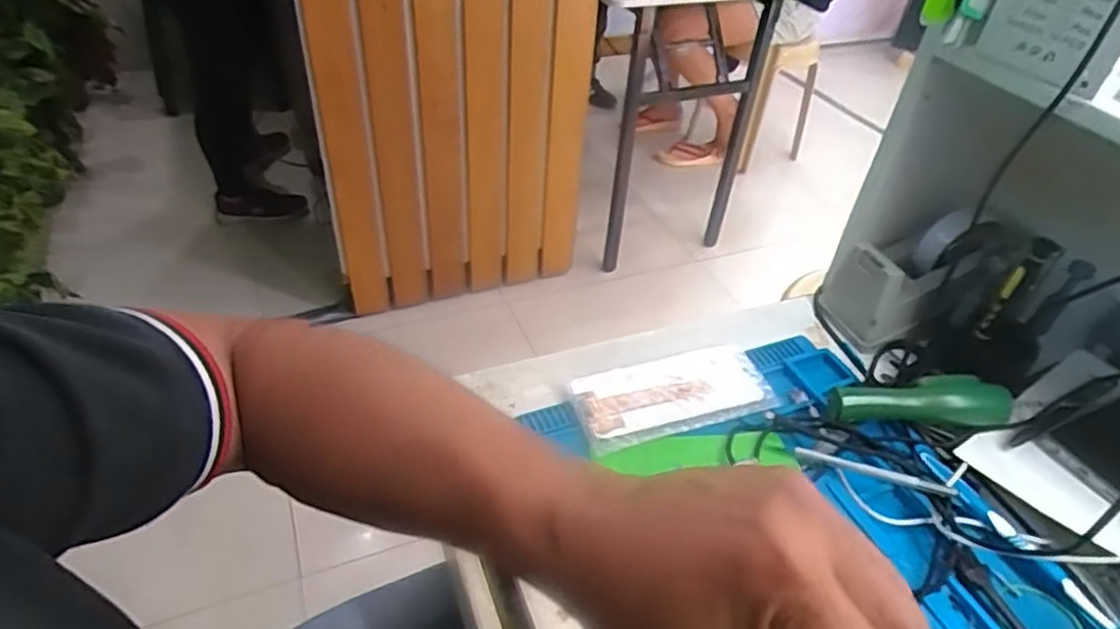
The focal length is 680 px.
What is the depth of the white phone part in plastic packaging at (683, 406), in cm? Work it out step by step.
Opposite edges: (581, 422), (760, 374)
Actual span ≈ 16.1 cm
Span in pixels = √((760 - 581)² + (422 - 374)²) = 185 px
Depth = focal length · actual span / span in pixels = 680 · 16.1 / 185 = 59.2 cm
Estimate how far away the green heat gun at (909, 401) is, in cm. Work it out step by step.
Opposite edges: (827, 401), (1014, 401)
Actual span ≈ 15.8 cm
Span in pixels = 1014 - 827 = 187 px
Depth = focal length · actual span / span in pixels = 680 · 15.8 / 187 = 57.5 cm
